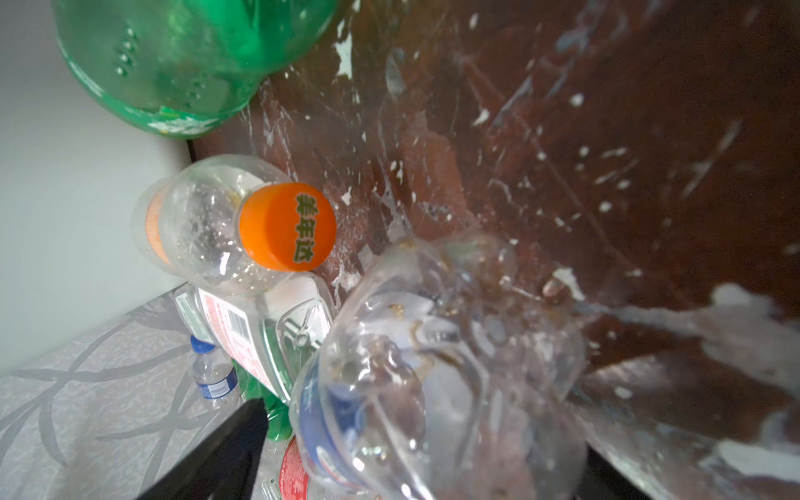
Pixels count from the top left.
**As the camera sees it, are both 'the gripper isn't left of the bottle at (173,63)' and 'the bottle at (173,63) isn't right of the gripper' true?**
yes

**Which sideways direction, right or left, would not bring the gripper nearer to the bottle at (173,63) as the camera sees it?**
right

